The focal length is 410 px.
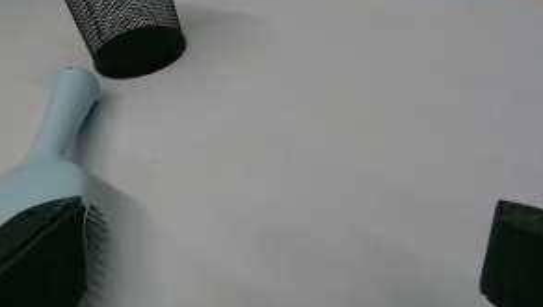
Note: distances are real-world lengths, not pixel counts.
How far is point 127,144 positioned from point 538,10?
1.019ft

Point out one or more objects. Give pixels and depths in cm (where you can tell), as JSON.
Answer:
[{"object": "counter", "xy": [370, 123], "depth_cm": 24.5}, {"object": "pale blue hairbrush", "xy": [26, 192], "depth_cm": 18.3}, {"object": "mesh cup", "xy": [119, 12]}]

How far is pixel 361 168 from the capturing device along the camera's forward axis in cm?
22.0

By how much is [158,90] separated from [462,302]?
9.60 inches

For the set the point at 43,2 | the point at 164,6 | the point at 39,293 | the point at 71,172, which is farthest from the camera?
the point at 43,2

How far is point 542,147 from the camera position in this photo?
213mm

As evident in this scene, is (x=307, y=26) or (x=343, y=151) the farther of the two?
(x=307, y=26)

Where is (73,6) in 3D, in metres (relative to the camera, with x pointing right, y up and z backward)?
(-0.148, 0.110, -0.298)

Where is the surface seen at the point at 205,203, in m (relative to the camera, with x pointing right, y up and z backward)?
(-0.036, -0.027, -0.217)

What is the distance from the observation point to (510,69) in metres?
0.265

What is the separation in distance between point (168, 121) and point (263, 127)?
6.9 cm

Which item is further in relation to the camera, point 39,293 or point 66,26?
point 66,26

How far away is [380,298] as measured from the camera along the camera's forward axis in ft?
0.541

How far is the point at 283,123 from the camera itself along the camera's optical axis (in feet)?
0.843

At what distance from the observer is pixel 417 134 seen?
23.3cm

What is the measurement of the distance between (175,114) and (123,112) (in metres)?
0.043

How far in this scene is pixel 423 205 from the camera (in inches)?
7.73

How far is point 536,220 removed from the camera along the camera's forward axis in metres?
0.077
